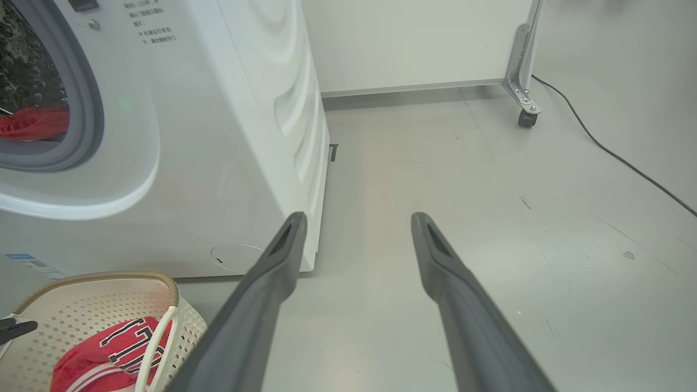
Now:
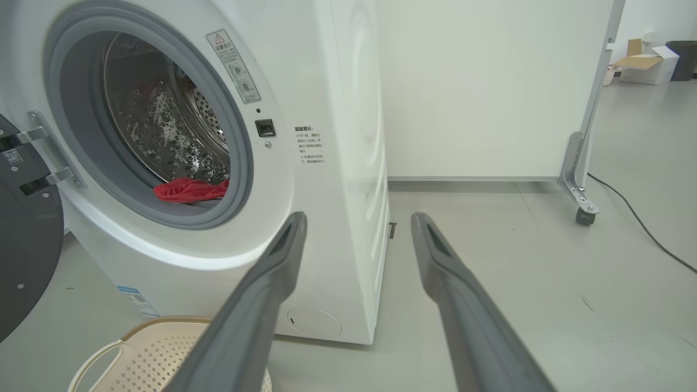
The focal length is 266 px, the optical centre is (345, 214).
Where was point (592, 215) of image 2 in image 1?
[534, 116]
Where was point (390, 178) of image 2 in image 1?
[325, 94]
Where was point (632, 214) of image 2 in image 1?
[572, 114]
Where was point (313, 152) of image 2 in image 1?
[155, 23]
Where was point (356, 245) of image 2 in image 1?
[263, 163]
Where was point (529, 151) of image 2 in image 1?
[473, 48]
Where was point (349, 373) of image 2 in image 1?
[292, 304]
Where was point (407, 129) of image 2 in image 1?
[337, 27]
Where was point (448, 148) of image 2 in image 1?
[387, 50]
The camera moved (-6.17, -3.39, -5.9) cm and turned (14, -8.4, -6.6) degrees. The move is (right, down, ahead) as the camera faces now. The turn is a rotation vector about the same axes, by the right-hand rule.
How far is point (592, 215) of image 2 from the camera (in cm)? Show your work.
Match in image 1: (534, 116)
Lens distortion: too large to triangulate
Depth by eye ≈ 71.0 cm
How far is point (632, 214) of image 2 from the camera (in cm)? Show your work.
Match in image 1: (572, 114)
Lens distortion: too large to triangulate
Depth by eye ≈ 75.0 cm
